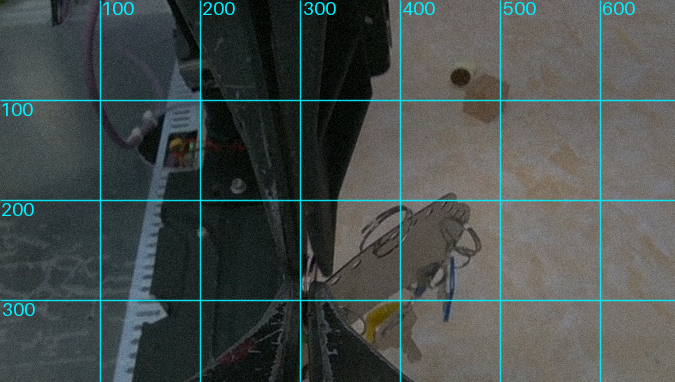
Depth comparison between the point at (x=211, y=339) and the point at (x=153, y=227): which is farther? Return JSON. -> {"value": "point at (x=153, y=227)"}
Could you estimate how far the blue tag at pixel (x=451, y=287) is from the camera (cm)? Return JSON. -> {"value_cm": 36.8}
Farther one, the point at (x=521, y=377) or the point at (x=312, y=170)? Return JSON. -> {"value": "point at (x=521, y=377)"}
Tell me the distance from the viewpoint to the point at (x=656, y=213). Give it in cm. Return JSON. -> {"value_cm": 41.4}
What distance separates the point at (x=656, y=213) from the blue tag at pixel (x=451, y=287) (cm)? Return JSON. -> {"value_cm": 19.0}
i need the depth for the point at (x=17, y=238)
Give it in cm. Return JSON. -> {"value_cm": 41.2}
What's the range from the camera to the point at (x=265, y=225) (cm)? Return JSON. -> {"value_cm": 41.7}
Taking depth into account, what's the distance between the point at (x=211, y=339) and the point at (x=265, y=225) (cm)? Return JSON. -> {"value_cm": 10.8}
